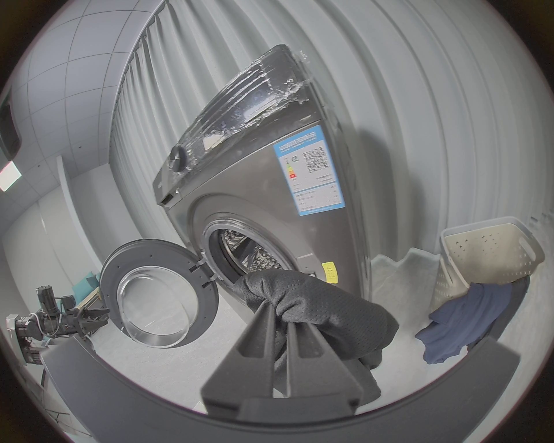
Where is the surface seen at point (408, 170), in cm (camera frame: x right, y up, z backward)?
(62.1, 24.5, -55.0)

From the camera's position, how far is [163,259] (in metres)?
0.41

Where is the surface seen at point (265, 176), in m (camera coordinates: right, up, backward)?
(-0.017, 0.067, -0.221)

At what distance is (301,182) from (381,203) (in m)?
0.65

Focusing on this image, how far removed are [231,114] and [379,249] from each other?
0.96m

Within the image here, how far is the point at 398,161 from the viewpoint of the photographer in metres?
0.51

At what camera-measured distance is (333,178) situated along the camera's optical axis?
0.18m

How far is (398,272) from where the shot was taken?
2.090 ft

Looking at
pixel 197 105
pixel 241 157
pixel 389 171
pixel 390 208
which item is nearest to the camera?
pixel 241 157

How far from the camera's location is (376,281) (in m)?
0.67

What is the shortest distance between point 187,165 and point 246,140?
0.16m

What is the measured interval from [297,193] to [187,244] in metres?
0.48

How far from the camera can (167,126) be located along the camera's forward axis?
92.5 cm

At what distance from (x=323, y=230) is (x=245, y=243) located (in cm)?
54.9

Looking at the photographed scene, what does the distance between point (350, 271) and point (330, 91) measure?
27.96 inches

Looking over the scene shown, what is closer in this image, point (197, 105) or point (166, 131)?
point (197, 105)

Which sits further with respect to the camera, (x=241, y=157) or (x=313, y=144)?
(x=241, y=157)

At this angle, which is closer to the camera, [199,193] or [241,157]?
[241,157]

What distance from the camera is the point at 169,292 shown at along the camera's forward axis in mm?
417

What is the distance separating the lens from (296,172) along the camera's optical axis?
197 mm

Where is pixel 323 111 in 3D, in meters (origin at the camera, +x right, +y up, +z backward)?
(0.058, 0.139, -0.158)

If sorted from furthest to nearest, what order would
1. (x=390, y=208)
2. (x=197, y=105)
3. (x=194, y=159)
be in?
(x=197, y=105), (x=390, y=208), (x=194, y=159)

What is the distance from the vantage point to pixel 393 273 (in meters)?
0.65
